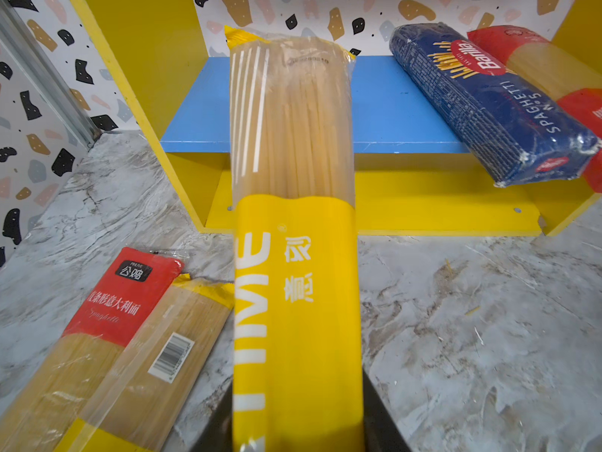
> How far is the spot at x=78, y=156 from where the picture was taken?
55.9 centimetres.
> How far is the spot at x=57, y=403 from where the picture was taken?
23.0 centimetres.
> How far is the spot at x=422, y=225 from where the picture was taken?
35.8 centimetres.
